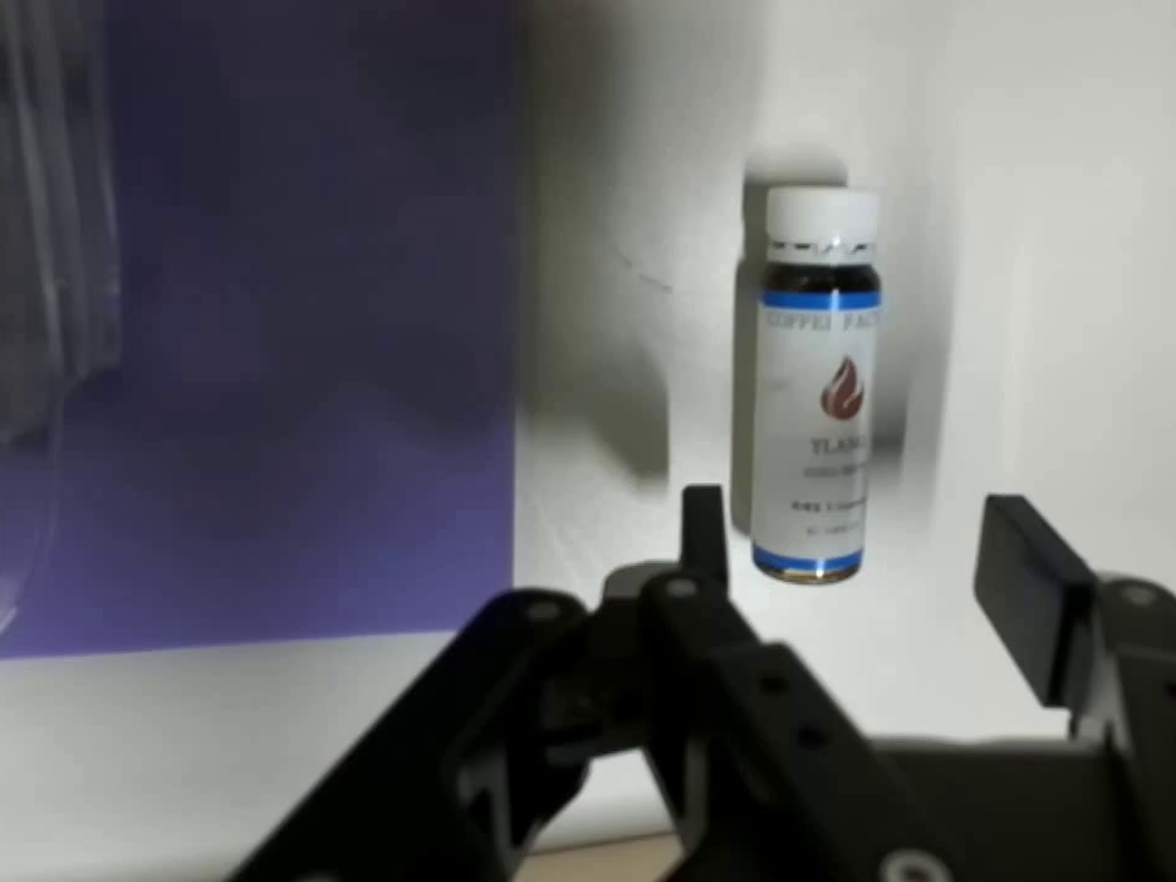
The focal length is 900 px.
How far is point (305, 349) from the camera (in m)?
0.169
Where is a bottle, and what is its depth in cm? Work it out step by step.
Pixel: (814, 404)
Opposite edges: (800, 581), (827, 188)
Apparent size = √((827 - 800)² + (581 - 188)²) = 394 px
Physical size ≈ 8.0 cm
Depth = focal length · physical size / apparent size = 900 · 8.0 / 394 = 18.3 cm
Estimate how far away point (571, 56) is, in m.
0.168
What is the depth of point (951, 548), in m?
0.214
